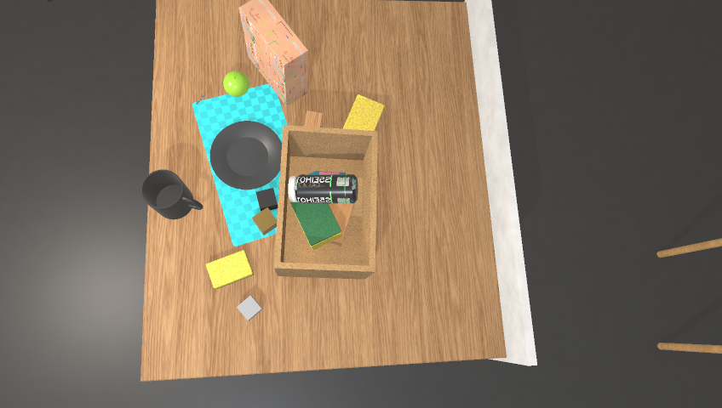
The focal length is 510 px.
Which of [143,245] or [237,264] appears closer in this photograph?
[237,264]

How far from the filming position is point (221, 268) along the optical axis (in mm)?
1127

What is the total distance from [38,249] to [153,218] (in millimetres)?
1042

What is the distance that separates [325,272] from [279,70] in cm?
44.8

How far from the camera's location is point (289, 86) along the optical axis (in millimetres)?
1168

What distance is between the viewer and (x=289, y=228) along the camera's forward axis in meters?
1.191

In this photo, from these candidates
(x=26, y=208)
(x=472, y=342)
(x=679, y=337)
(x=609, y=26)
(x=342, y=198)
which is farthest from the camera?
(x=609, y=26)

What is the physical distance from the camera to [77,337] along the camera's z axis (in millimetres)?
1846

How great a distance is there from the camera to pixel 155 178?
3.630ft

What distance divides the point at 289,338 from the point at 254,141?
46.9 centimetres

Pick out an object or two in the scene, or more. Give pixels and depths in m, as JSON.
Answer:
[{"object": "box", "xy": [275, 50], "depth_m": 1.068}, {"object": "mug", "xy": [166, 193], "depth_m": 1.176}, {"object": "block", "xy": [249, 308], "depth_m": 1.106}]

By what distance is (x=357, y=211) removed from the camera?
3.999ft

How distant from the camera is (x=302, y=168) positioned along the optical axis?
4.028ft

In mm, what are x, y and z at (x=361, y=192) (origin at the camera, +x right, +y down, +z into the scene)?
(1, -28, 1231)

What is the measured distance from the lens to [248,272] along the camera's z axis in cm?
113.2

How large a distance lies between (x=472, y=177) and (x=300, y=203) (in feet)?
1.460

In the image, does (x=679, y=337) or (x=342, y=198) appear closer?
(x=342, y=198)

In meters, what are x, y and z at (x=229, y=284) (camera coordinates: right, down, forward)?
(-0.295, 0.180, 1.148)
